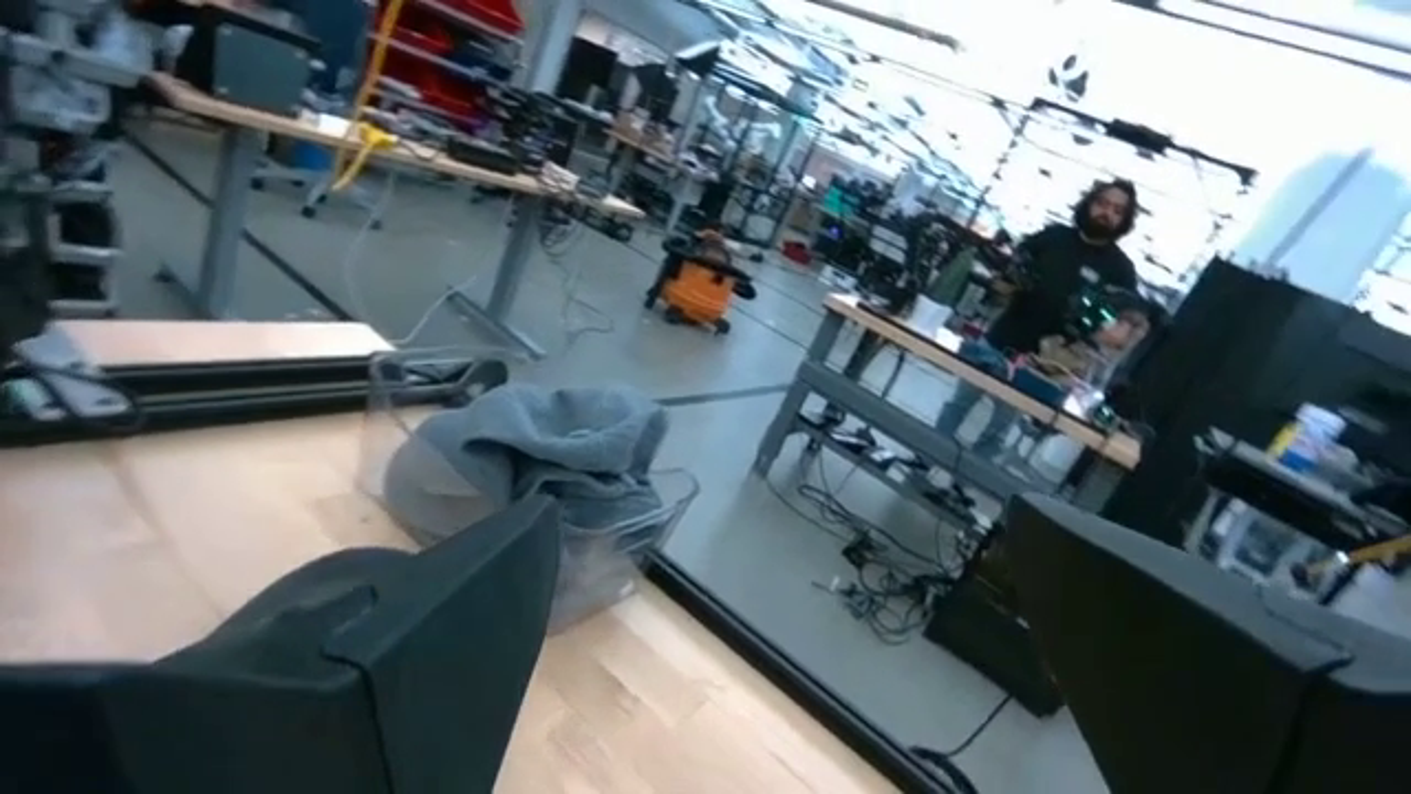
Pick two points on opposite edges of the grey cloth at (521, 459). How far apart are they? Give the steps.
True size ≈ 21.2 cm
Endpoints: (389, 468), (655, 451)
Apparent size = √((655 − 389)² + (468 − 451)²) = 267 px
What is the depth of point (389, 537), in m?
0.54
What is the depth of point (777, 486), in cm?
308.5
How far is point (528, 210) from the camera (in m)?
3.01
